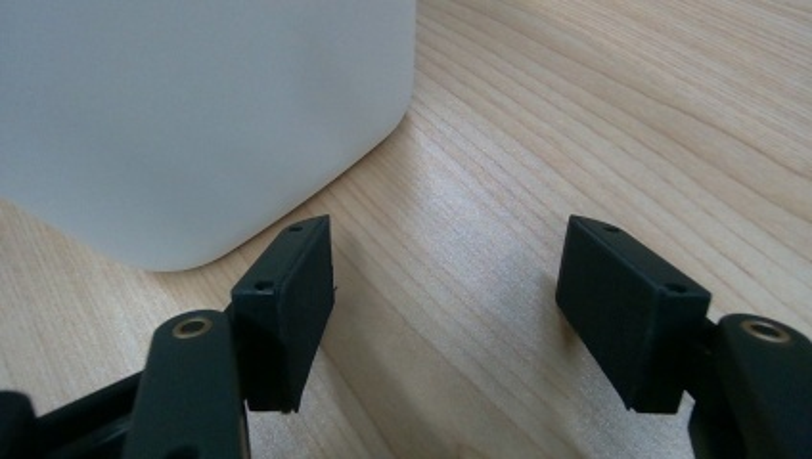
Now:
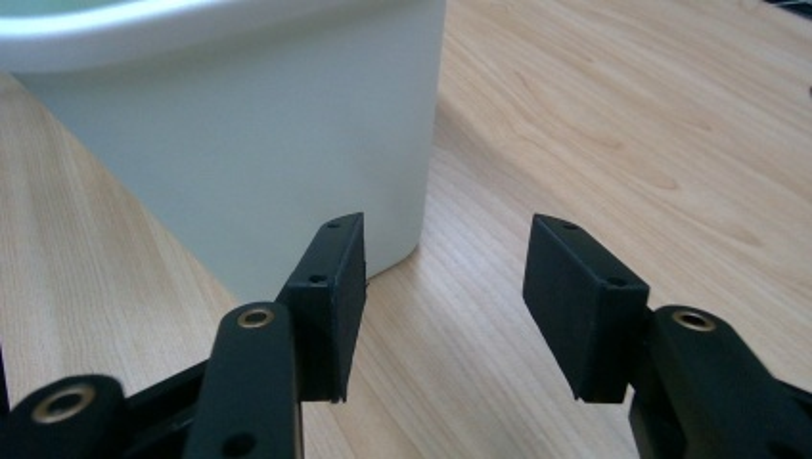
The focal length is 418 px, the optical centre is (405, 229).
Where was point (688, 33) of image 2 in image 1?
out of view
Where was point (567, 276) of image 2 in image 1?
on the gripper
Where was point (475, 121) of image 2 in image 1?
out of view
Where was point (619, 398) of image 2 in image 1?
on the gripper
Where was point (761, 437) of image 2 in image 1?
on the gripper
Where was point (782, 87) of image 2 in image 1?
out of view
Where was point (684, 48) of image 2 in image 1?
out of view
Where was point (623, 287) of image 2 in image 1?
on the gripper
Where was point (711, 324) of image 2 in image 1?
on the gripper
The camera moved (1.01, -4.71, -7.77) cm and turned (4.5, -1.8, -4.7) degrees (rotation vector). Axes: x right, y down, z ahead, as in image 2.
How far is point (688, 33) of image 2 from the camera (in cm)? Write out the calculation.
Match in image 1: out of view, so can't triangulate
Depth: about 34.3 cm
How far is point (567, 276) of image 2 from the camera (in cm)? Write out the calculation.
Match in image 1: it moves with the camera, so can't triangulate
Depth: about 8.1 cm
